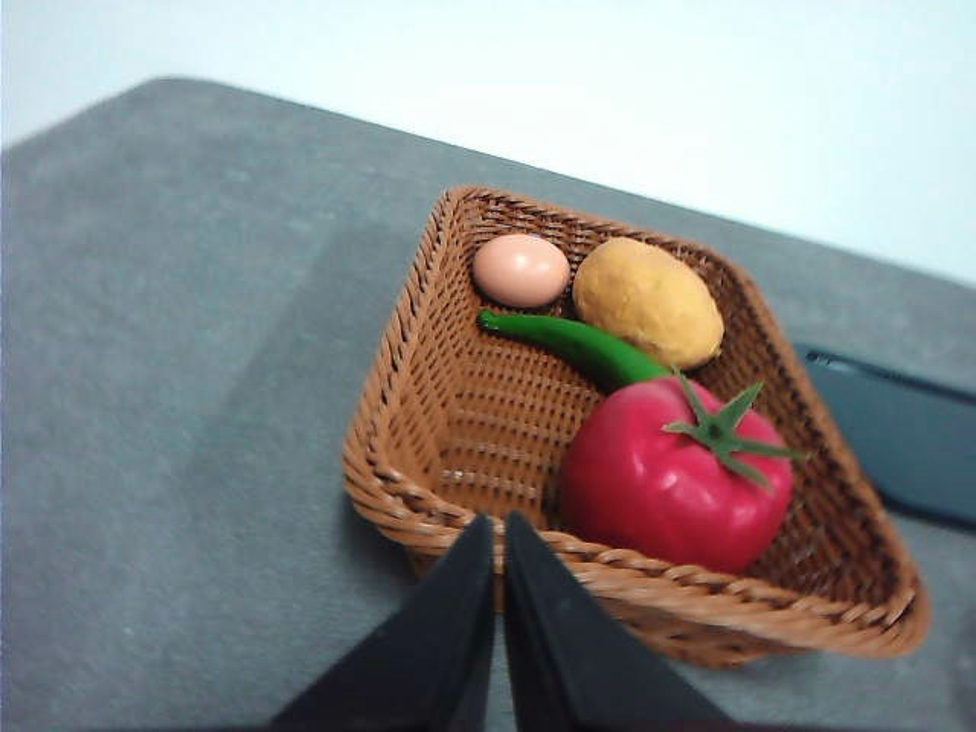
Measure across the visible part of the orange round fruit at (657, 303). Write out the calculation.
Physical size ≈ 9.0 cm
Opposite edges: (582, 262), (722, 339)
Size in pixels = √((722 - 582)² + (339 - 262)²) = 160 px
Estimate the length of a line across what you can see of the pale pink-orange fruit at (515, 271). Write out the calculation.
Physical size ≈ 5.7 cm
Opposite edges: (473, 271), (569, 271)
Size in pixels = 569 - 473 = 96 px
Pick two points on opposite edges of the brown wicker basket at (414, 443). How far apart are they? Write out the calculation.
Physical size ≈ 19.8 cm
Opposite edges: (380, 344), (890, 521)
Size in pixels = √((890 - 380)² + (521 - 344)²) = 540 px
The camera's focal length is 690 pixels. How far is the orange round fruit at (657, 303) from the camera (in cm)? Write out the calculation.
Depth = focal length · physical size / size in pixels = 690 · 9.0 / 160 = 38.8 cm
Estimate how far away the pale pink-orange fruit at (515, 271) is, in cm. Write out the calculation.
Depth = focal length · physical size / size in pixels = 690 · 5.7 / 96 = 41.0 cm
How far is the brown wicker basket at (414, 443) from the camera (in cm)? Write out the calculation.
Depth = focal length · physical size / size in pixels = 690 · 19.8 / 540 = 25.3 cm
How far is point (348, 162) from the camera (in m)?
0.582
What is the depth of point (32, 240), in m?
0.362
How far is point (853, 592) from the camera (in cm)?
23.9
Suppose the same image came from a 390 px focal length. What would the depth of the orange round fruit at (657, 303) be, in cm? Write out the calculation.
Depth = focal length · physical size / size in pixels = 390 · 9.0 / 160 = 21.9 cm
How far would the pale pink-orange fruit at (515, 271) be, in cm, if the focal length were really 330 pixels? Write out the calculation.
Depth = focal length · physical size / size in pixels = 330 · 5.7 / 96 = 19.6 cm
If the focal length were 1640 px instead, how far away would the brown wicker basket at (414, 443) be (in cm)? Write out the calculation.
Depth = focal length · physical size / size in pixels = 1640 · 19.8 / 540 = 60.1 cm
